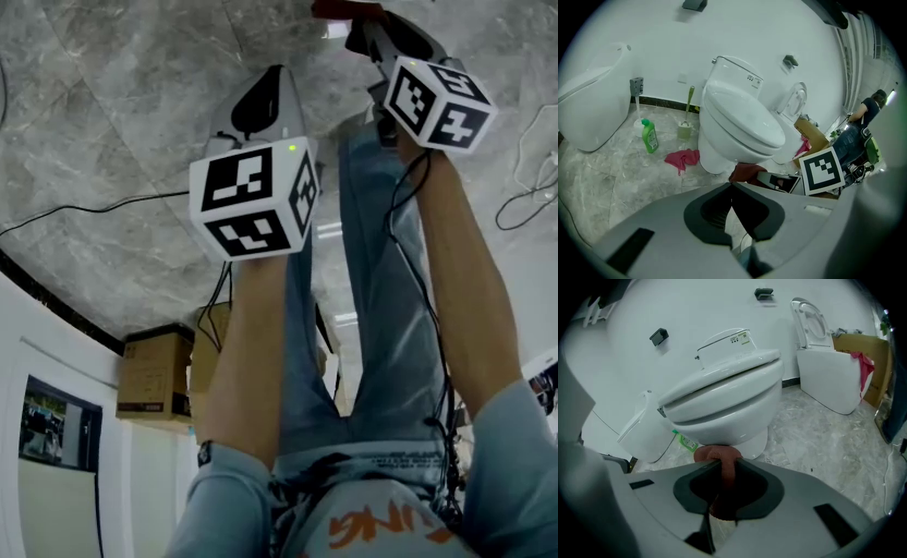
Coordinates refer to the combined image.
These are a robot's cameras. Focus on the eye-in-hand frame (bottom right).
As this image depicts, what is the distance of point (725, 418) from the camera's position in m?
0.089

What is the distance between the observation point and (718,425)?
0.086 meters

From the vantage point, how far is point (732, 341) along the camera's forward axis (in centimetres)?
40.7

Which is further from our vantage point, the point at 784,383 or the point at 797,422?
the point at 784,383

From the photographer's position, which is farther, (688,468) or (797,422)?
(797,422)

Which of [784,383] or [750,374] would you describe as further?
[784,383]

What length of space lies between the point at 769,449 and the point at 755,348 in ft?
1.952

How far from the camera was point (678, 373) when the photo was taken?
0.780 meters

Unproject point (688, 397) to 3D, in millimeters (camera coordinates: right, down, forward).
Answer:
(-43, -19, 73)

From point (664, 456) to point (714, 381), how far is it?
95.1cm

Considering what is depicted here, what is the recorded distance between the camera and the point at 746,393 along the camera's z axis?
0.093 metres

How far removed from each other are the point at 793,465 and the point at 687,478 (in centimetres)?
45.0

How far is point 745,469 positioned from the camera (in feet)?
0.263

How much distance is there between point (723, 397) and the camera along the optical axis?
0.073m

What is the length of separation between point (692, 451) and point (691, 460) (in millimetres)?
78

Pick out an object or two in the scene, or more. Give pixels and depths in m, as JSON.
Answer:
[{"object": "dark red cloth", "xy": [717, 455], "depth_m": 0.100}]

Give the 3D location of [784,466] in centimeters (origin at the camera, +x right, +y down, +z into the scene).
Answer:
(24.5, 23.8, 31.7)

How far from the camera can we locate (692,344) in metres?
0.617
